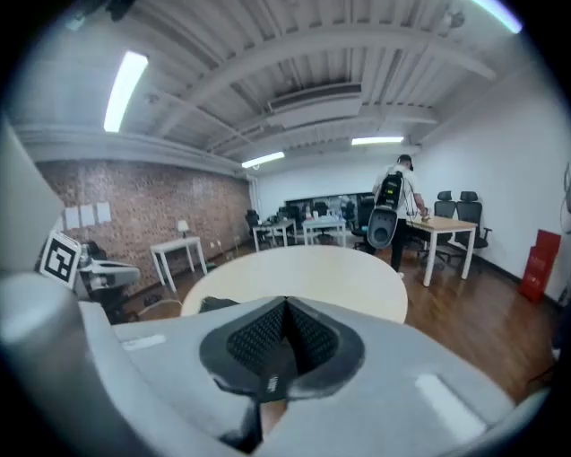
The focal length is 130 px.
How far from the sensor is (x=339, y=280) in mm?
569

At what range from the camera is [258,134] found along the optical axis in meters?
2.57

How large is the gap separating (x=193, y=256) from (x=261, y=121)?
3.15 m

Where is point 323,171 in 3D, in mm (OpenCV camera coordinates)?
(1221, -1841, 4107)

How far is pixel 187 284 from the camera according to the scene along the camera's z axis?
2.06m

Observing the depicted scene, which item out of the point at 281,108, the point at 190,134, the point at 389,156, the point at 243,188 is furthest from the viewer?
the point at 243,188

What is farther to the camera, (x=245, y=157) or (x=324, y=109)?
(x=245, y=157)

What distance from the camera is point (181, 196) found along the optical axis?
2.53m

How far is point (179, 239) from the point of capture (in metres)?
2.43

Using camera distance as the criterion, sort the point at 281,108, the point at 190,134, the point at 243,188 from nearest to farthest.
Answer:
the point at 281,108, the point at 190,134, the point at 243,188

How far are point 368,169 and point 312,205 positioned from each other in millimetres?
2168

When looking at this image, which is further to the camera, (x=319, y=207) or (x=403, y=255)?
(x=319, y=207)

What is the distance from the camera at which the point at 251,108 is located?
1933mm

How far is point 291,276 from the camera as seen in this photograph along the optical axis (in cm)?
67.0

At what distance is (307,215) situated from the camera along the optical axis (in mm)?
2567

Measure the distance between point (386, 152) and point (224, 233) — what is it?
5102mm

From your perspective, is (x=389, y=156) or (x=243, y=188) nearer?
(x=389, y=156)

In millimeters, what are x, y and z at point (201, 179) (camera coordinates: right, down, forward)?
(-2157, -1261, 3023)

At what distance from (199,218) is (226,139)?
6.407 ft

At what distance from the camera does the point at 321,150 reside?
354.1 centimetres

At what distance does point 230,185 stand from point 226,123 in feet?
6.73

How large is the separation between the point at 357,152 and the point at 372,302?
13.028ft

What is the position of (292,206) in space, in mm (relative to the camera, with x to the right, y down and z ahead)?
(255, -767, 4749)
